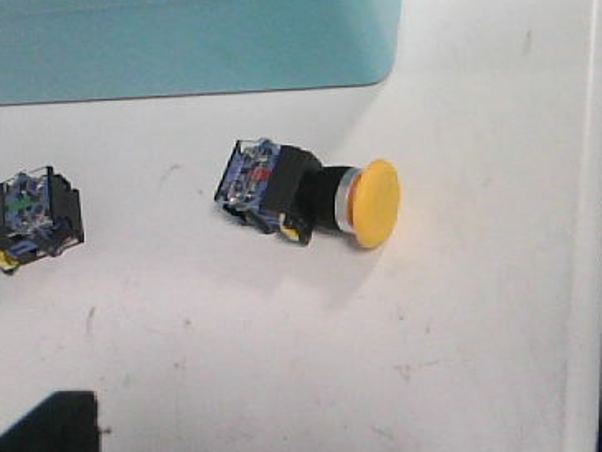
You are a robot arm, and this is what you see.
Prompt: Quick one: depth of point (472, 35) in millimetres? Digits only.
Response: 358

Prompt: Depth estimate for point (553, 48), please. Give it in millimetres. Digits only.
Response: 341

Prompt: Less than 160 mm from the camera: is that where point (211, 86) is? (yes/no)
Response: no

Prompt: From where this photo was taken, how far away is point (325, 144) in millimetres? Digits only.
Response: 364

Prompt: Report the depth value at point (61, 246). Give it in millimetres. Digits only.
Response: 387

